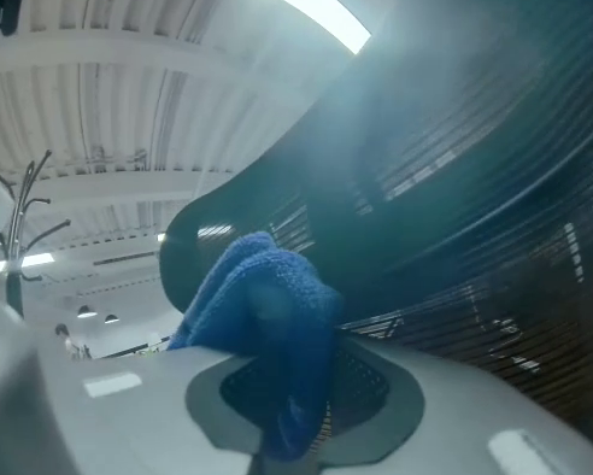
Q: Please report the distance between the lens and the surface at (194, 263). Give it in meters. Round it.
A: 0.18 meters
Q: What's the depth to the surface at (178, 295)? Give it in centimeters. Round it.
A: 18 centimeters
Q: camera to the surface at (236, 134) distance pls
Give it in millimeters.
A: 2064 millimeters
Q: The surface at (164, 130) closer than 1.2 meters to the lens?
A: No
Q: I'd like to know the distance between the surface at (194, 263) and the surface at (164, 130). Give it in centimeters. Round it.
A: 223 centimeters
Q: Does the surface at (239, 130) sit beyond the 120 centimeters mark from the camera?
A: Yes
